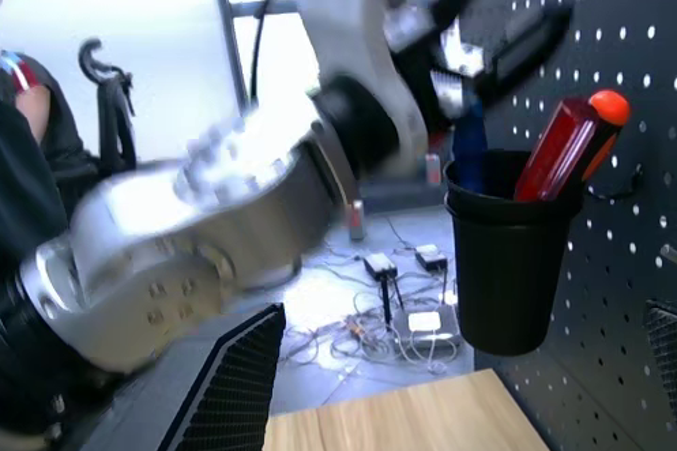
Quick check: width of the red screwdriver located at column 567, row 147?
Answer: 1.3 inches
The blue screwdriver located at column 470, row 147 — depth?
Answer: 11.3 inches
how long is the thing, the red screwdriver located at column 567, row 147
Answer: 2.4 inches
